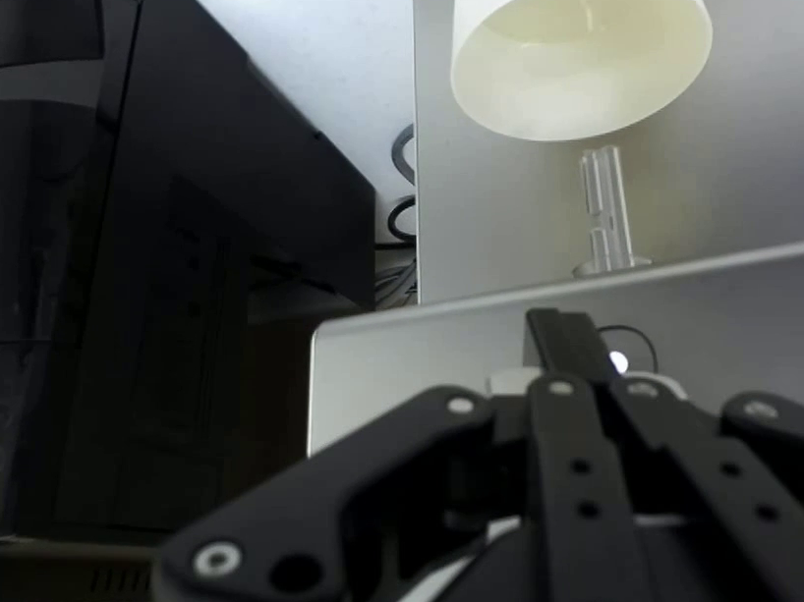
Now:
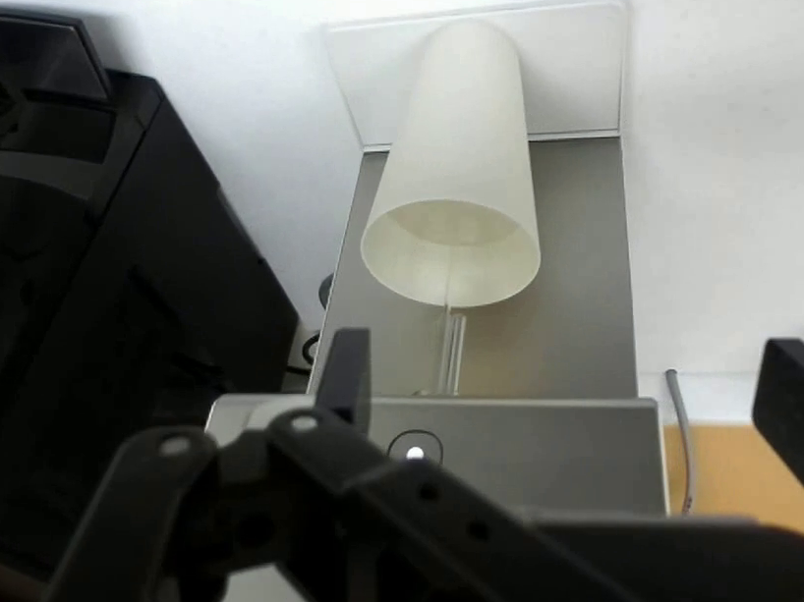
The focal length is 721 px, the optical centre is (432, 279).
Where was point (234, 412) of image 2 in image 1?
[343, 344]
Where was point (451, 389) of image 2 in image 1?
[624, 254]
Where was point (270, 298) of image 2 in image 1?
[339, 174]
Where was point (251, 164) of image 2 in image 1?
[277, 18]
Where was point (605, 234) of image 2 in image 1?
out of view
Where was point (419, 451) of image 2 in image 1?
[621, 357]
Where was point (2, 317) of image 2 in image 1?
[37, 273]
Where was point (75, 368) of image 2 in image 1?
[142, 311]
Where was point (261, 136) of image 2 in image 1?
out of view
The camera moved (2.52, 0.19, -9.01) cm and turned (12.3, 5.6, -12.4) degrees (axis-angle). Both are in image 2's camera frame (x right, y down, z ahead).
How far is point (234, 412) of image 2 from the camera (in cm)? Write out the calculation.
In image 1: (343, 344)
Lens distortion: small
Without the rotation = (343, 344) rotated by (-12.3, -5.6, 12.4) degrees = (235, 477)
Disparity in y = 477 − 412 = 65 px
Pixels from centre = 477 − 279 = 198 px
Depth = (focal length × move down − pixels from centre × move ahead) / disparity = (721 × 0.19 − 198 × (-9.01)) / 65 = (136.99 − (-1783.98)) / 65 = 1920.97 / 65 = 29.6 cm
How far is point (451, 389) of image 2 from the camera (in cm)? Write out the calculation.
In image 1: (624, 254)
Lens distortion: small
Without the rotation = (624, 254) rotated by (-12.3, -5.6, 12.4) degrees = (538, 443)
Disparity in x = 538 − 451 = 87 px
Pixels from centre = 538 − 432 = 106 px
Depth = (focal length × move right − pixels from centre × move ahead) / disparity = (721 × 2.52 − 106 × (-9.01)) / 87 = (1816.92 − (-955.06)) / 87 = 2771.98 / 87 = 31.9 cm
